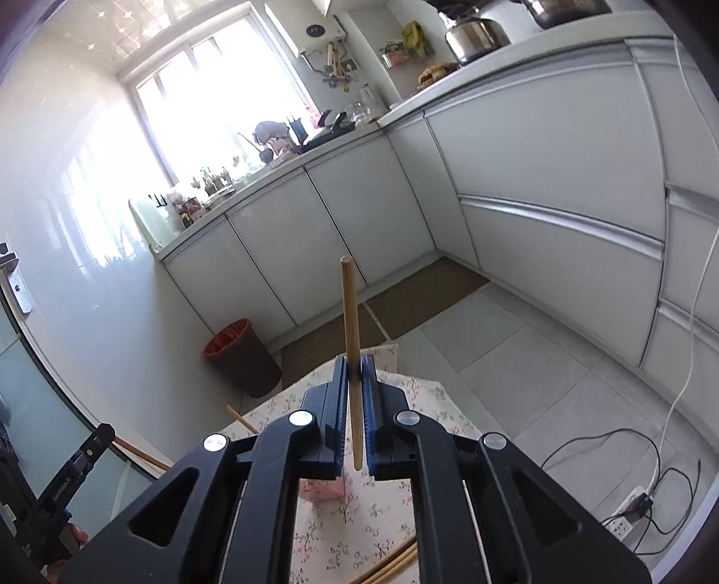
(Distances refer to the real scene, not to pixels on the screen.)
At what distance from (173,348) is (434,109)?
4.104ft

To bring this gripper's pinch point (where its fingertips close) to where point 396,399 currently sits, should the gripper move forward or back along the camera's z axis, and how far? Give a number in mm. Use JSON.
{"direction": "back", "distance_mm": 37}

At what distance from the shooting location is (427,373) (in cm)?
85.3

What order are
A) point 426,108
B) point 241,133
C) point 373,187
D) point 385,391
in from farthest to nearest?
1. point 241,133
2. point 373,187
3. point 426,108
4. point 385,391

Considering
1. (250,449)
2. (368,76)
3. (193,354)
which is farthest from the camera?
(368,76)

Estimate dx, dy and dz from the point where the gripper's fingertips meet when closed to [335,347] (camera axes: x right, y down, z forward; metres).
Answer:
(-0.090, 0.187, 1.078)

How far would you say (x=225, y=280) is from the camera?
1.188 metres

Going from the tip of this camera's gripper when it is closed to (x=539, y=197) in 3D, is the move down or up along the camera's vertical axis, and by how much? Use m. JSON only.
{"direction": "up", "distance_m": 0.270}

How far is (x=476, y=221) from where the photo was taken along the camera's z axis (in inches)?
33.72

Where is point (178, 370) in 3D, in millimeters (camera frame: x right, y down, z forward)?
(-672, 280, 873)

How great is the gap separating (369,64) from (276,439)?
1.828 meters

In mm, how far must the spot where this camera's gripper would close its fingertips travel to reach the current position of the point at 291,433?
60

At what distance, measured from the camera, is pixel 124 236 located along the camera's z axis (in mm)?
842

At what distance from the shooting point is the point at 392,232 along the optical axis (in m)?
1.284

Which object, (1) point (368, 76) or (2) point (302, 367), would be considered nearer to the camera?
(2) point (302, 367)

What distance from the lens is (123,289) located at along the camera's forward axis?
0.747 metres

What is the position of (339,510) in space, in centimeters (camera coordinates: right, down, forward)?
(-2.5, 34.1, 34.6)

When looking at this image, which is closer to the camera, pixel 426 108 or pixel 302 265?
pixel 426 108

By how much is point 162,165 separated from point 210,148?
37.5cm

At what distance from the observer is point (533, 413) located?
1.800 ft

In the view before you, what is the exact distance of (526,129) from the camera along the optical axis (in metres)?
0.423

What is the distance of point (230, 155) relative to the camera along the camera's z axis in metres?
1.508

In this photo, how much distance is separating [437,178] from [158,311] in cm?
121.2

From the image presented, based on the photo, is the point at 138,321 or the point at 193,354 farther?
the point at 193,354

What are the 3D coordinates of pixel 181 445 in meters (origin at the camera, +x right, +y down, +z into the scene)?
(-0.559, 0.476, 0.665)

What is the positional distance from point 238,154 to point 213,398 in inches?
57.52

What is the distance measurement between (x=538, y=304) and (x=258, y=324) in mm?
1218
